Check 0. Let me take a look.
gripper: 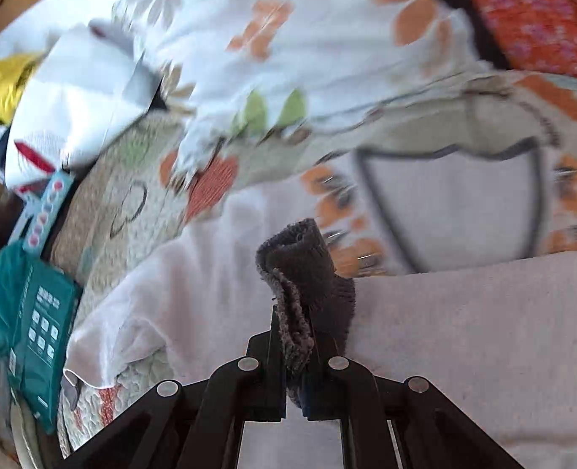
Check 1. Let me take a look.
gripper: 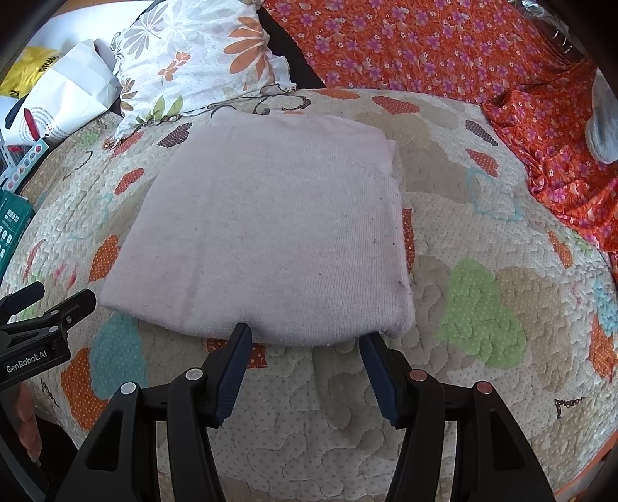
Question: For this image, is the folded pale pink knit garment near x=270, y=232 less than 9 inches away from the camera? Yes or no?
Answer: yes

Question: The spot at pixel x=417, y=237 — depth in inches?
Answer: roughly 7.3 inches

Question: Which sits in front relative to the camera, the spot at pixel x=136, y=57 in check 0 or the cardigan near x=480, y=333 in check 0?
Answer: the cardigan near x=480, y=333 in check 0

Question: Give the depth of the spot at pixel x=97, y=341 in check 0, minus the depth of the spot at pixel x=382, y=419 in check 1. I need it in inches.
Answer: 6.7 inches

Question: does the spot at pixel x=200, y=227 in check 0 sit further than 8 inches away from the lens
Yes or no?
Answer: yes

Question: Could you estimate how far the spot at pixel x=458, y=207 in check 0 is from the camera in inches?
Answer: roughly 6.4 inches

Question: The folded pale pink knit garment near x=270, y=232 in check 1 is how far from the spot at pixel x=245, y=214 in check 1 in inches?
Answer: roughly 1.0 inches

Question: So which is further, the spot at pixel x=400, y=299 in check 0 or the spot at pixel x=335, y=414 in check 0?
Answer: the spot at pixel x=400, y=299 in check 0

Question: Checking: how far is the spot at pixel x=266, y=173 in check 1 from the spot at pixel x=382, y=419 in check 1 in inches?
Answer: roughly 7.4 inches

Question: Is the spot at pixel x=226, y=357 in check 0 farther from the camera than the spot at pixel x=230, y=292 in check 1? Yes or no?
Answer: yes

